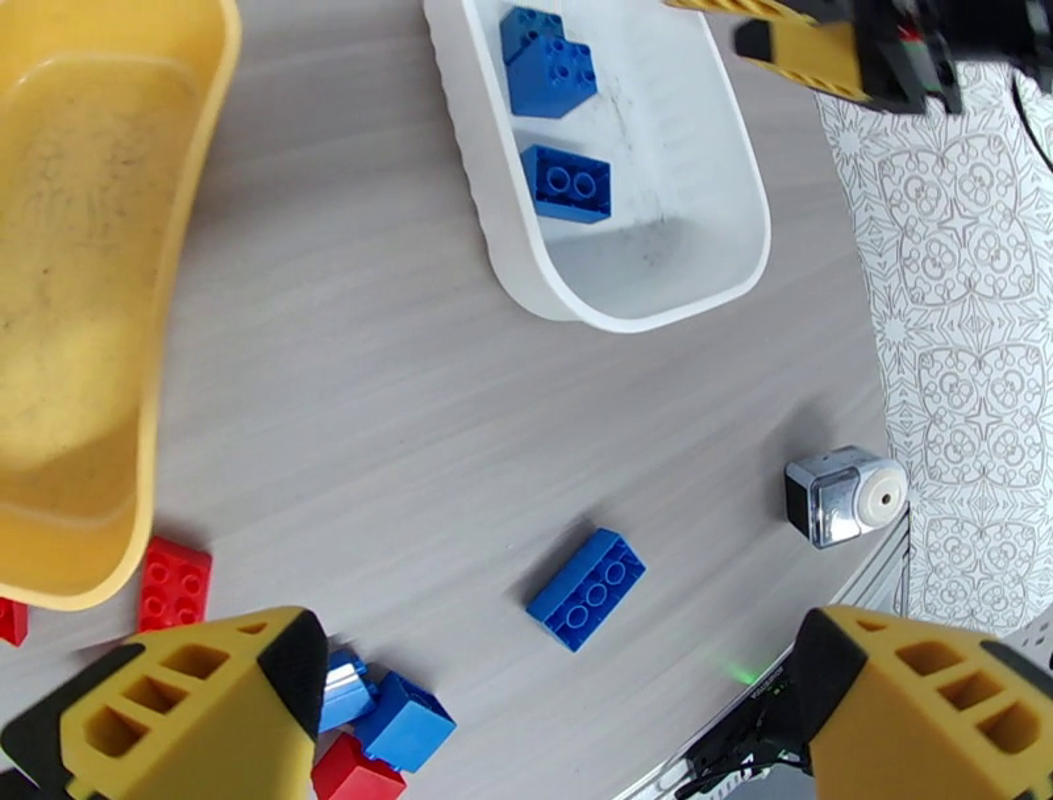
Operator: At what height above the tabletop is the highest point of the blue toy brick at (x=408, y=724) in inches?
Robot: 1.3 inches.
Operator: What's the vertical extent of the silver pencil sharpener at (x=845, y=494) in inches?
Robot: 3.6 inches.
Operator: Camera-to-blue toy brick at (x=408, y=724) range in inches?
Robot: 8.5 inches.
